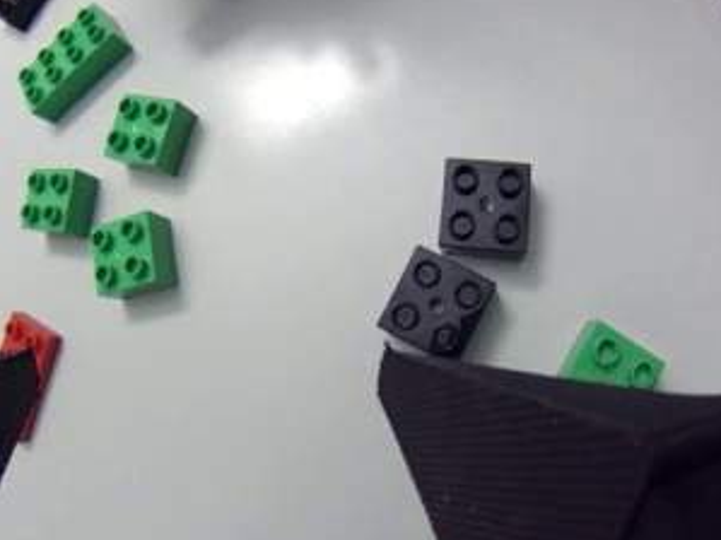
Say the depth of the surface at (x=273, y=20). (Unit: m) Relative to the camera, the surface at (x=273, y=20) sits at a depth of 0.235 m.
Which object has the greater depth, the long green brick near (x=616, y=353) or the surface at (x=543, y=304)? Looking at the long green brick near (x=616, y=353) and the surface at (x=543, y=304), the one further back is the surface at (x=543, y=304).
is the surface at (x=456, y=437) closer than 0.04 m to the camera
Answer yes or no. no
Find the distance between the surface at (x=307, y=343) and the camera. (Unit: m) The distance between the lens and the surface at (x=307, y=343) is 0.213 m.
Quick one: the surface at (x=30, y=266) or the surface at (x=449, y=439), which is farther out from the camera? Of the surface at (x=449, y=439) and the surface at (x=30, y=266), the one with the larger depth is the surface at (x=30, y=266).
How far away does the surface at (x=256, y=396) sit from the point where this was shot? (Unit: m) Seen from the camera, the surface at (x=256, y=396) lies at a depth of 0.214 m.
From the long green brick near (x=616, y=353), how far is the surface at (x=449, y=439)? (Unit: m) The distance separating the long green brick near (x=616, y=353) and the surface at (x=449, y=439) is roughly 0.099 m.
how far between the surface at (x=273, y=20) and the surface at (x=30, y=266)
(Unit: m) The vector from the surface at (x=273, y=20) to the surface at (x=30, y=266) has a length of 0.179 m.
